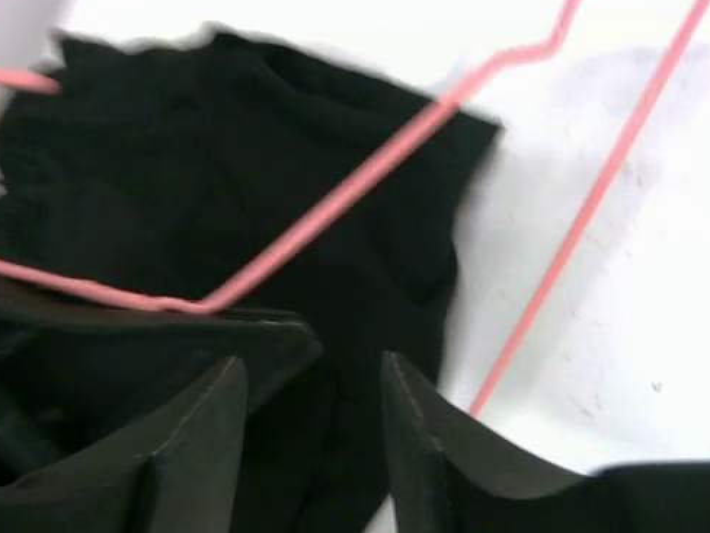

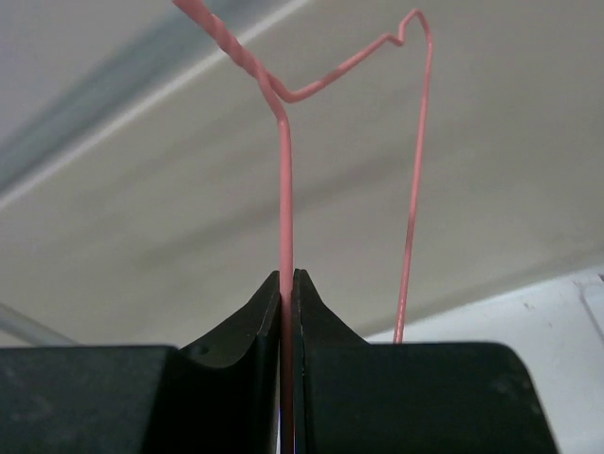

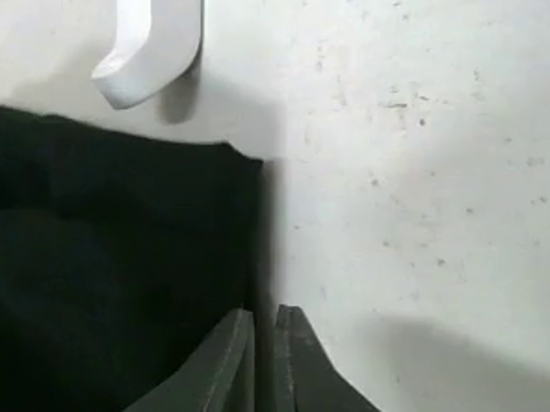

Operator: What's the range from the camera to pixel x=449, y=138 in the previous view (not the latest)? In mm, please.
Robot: 437 mm
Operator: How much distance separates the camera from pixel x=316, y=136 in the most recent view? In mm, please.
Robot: 202 mm
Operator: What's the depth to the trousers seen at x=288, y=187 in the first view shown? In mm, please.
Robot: 267 mm
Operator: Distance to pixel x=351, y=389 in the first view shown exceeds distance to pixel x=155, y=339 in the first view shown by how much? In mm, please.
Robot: 93 mm
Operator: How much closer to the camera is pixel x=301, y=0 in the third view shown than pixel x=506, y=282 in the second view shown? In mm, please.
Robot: 418 mm
